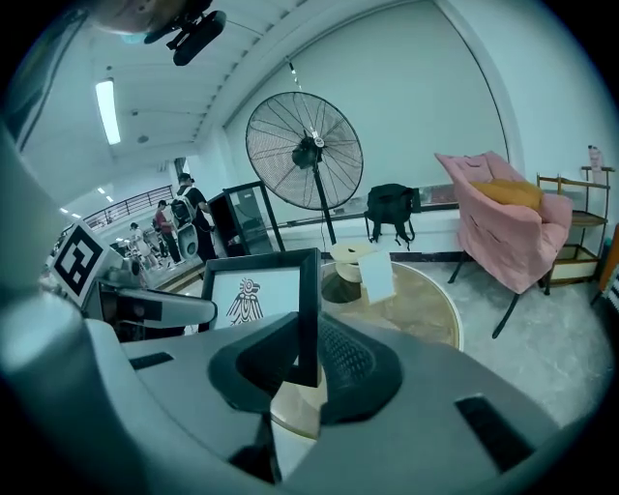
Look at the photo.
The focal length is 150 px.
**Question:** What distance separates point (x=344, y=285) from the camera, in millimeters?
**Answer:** 499 millimeters

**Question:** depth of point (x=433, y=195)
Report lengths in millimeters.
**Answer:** 1070 millimeters

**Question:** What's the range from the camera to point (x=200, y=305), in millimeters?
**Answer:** 128 millimeters

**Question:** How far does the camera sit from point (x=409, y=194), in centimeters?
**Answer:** 100.5 centimeters

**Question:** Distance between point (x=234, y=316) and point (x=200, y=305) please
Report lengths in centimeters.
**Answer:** 3.9 centimeters

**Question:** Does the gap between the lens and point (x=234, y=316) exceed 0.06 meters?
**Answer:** yes

